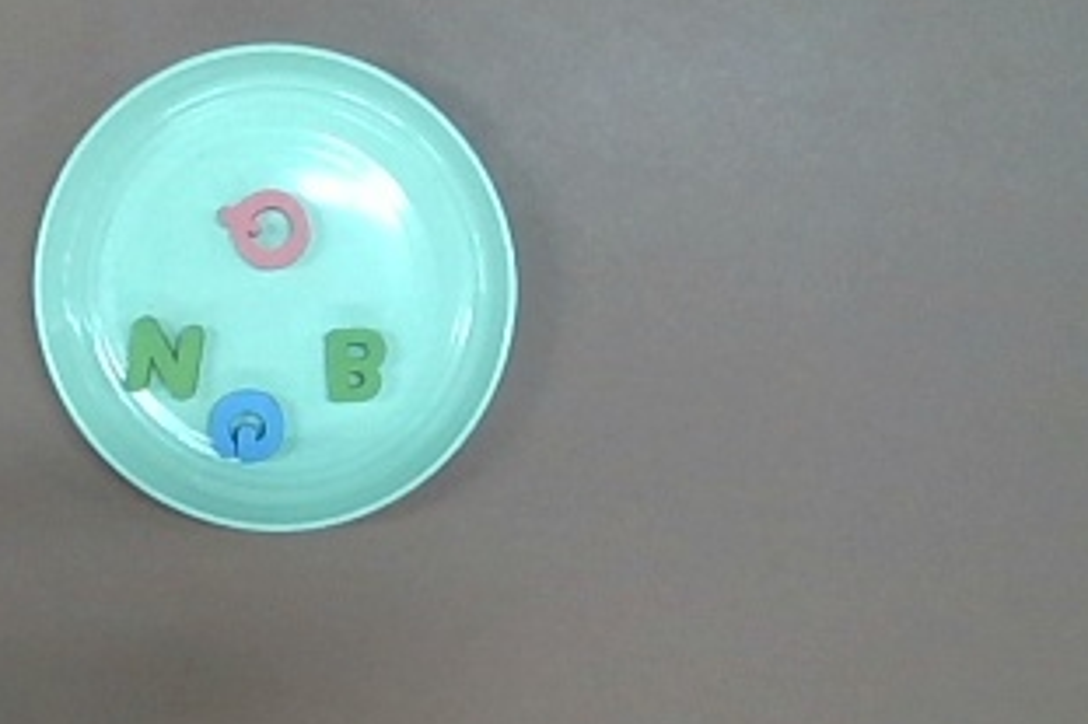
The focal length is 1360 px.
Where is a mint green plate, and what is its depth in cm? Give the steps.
Position in the image: (271, 253)
Edge pixels: (276, 47), (276, 529)
Size in pixels = 529 - 47 = 482 px
Physical size ≈ 19.8 cm
Distance from the camera = focal length · physical size / size in pixels = 1360 · 19.8 / 482 = 55.9 cm
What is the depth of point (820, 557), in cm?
59.6
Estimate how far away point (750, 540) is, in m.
0.595
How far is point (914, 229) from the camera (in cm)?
56.9
